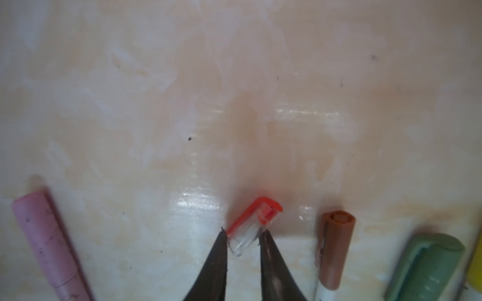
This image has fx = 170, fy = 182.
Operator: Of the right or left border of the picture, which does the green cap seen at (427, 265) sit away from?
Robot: left
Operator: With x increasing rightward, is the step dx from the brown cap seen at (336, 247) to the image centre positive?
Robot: no
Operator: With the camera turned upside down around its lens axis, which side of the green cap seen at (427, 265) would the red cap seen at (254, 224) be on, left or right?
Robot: right
